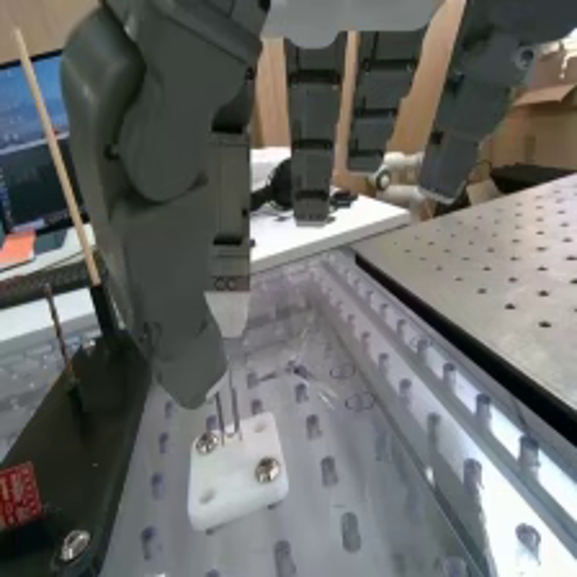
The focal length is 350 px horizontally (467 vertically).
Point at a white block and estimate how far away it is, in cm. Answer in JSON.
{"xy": [220, 495], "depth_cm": 13.9}
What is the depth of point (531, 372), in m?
0.173
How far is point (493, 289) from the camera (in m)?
0.246
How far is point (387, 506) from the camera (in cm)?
13.1
